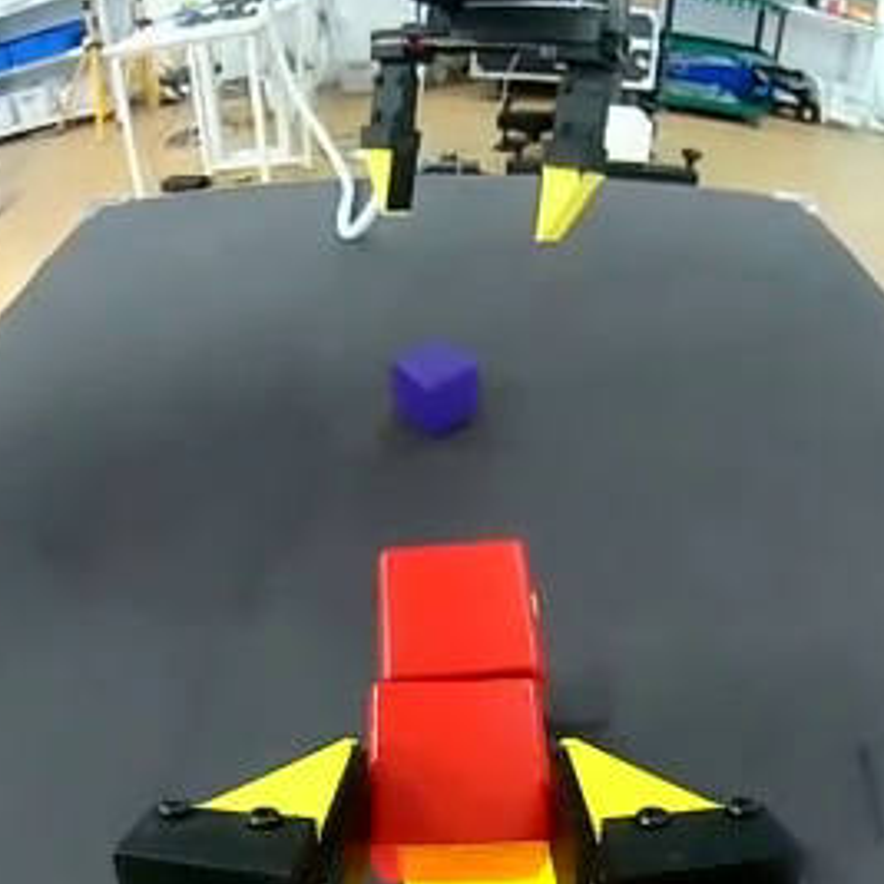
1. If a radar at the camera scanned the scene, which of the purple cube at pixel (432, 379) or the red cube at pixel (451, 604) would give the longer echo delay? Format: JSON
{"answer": "the purple cube"}
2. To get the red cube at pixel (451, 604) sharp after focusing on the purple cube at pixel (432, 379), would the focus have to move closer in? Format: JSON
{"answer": "yes"}
